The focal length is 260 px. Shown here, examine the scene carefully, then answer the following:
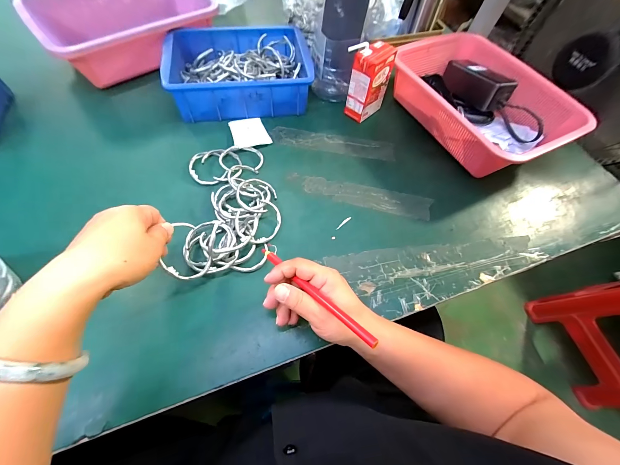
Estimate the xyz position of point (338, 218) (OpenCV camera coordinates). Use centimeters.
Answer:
(4.2, -2.2, 39.0)

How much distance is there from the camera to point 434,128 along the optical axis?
0.46 meters

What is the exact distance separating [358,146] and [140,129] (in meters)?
0.38

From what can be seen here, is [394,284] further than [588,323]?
No

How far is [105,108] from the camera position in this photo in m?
0.46

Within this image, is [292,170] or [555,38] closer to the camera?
[292,170]

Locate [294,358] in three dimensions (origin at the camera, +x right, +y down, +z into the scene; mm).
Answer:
(-18, 145, 299)

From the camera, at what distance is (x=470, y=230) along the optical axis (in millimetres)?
391

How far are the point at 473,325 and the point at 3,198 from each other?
4.334ft

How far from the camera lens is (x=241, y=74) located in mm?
439

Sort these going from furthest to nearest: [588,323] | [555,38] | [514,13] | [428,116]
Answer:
[514,13]
[588,323]
[555,38]
[428,116]

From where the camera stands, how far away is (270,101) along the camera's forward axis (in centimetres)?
45.2

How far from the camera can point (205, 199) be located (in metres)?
0.39

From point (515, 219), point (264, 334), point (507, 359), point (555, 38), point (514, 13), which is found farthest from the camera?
point (514, 13)

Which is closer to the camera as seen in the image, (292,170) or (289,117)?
(292,170)

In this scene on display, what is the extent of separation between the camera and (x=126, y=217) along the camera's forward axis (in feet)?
0.75

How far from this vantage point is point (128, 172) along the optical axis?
407 millimetres

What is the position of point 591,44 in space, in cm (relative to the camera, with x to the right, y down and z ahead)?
(48.6, -32.3, 44.9)

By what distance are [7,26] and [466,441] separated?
1051mm

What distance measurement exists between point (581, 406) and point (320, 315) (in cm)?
131.4

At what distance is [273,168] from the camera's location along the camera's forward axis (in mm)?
424

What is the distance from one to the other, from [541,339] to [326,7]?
1.34 metres

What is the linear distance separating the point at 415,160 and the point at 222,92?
1.122ft
